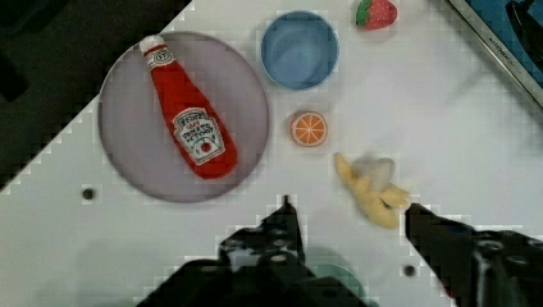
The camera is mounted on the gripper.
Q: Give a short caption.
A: Gripper above toy food and dishes
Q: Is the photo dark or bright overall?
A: The white surface makes most of the photo bright, though the gripper and one corner are dark.
Q: From the camera, how far is the pale yellow peeled toy banana seen at (372, 188) in mm?
A: ~572 mm.
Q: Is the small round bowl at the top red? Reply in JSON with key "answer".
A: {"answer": "no"}
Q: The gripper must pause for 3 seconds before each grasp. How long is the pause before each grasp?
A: The gripper must pause for 3 seconds before each grasp.
Q: Is distance camera to the spot at pixel (135, 160) smaller than 300 mm? Answer yes or no.
A: No.
